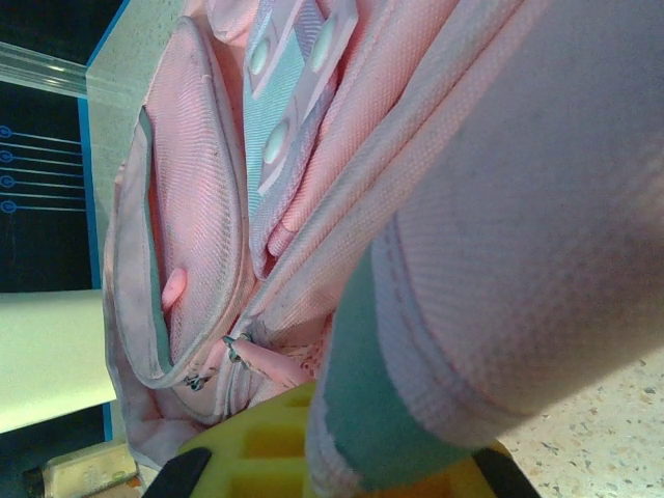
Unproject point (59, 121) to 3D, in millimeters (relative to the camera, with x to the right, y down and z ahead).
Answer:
(-426, -204, 625)

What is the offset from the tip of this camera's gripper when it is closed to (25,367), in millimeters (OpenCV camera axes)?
(-285, 71, 277)

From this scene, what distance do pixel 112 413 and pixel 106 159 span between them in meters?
0.344

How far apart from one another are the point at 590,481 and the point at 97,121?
662mm

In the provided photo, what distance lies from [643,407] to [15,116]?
0.771 m

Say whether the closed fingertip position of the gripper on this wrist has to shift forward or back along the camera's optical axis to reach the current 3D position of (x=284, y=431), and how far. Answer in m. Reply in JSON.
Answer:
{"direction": "back", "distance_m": 0.022}

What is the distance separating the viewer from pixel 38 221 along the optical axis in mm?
586

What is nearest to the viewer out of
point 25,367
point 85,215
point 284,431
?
point 284,431

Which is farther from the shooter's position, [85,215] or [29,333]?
[85,215]

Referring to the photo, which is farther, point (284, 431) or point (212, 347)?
point (212, 347)

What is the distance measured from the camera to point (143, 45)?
0.451 m

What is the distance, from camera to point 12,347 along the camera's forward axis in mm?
366

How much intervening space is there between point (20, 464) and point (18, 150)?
0.432 metres

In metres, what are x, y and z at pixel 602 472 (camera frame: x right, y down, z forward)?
(0.103, 0.084, 0.154)

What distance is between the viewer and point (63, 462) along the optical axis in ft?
1.425

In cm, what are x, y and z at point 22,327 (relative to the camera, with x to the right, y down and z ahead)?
(-29.0, 6.9, 37.4)

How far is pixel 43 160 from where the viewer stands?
0.601 m

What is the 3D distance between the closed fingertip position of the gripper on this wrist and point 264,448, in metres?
0.026

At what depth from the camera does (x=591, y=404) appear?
6.12 inches

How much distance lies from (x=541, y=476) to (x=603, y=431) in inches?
1.35

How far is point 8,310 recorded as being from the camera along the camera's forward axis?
0.370 m

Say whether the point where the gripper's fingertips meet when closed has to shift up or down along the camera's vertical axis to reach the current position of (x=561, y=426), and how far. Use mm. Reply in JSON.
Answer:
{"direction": "down", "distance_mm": 36}

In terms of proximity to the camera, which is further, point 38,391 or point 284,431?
point 38,391

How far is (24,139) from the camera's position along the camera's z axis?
0.591m

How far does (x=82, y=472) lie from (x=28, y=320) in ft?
0.611

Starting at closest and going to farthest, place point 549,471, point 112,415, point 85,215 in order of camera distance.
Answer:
point 549,471, point 112,415, point 85,215

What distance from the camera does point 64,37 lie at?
1.951ft
